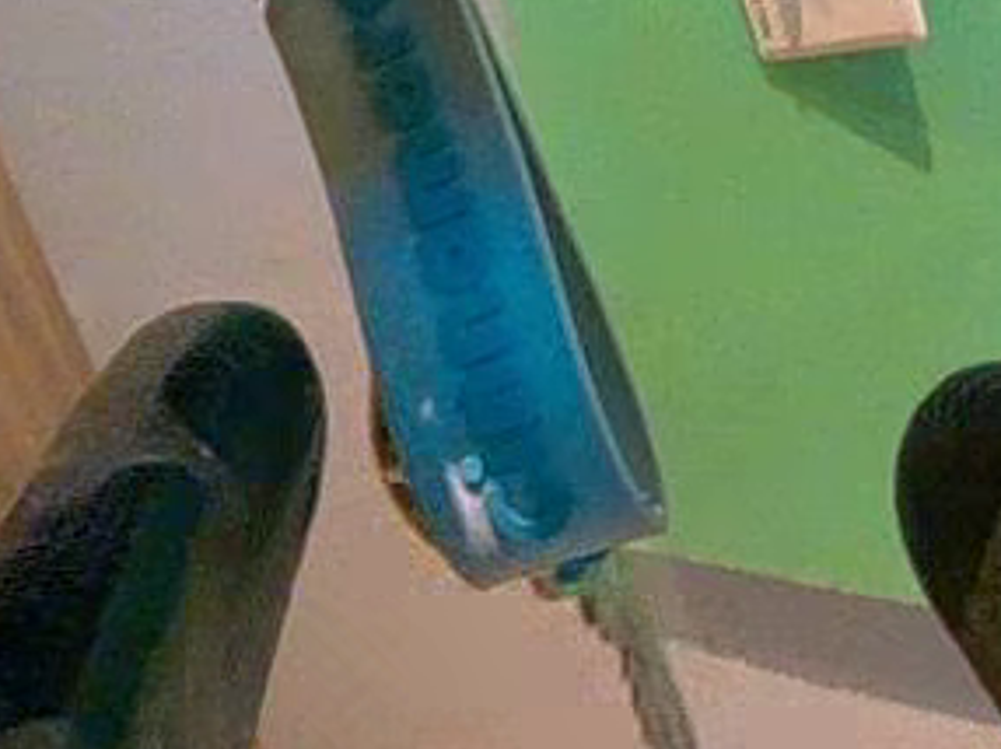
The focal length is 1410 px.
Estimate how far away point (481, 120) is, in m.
0.102
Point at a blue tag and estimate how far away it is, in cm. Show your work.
Location: (509, 404)
Edge pixels: (325, 180), (516, 110)
Size in pixels = √((516 - 325)² + (180 - 110)²) = 203 px
Physical size ≈ 1.5 cm
Depth = focal length · physical size / size in pixels = 1410 · 1.5 / 203 = 10.4 cm
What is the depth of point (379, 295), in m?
0.102
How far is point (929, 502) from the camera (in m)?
0.098
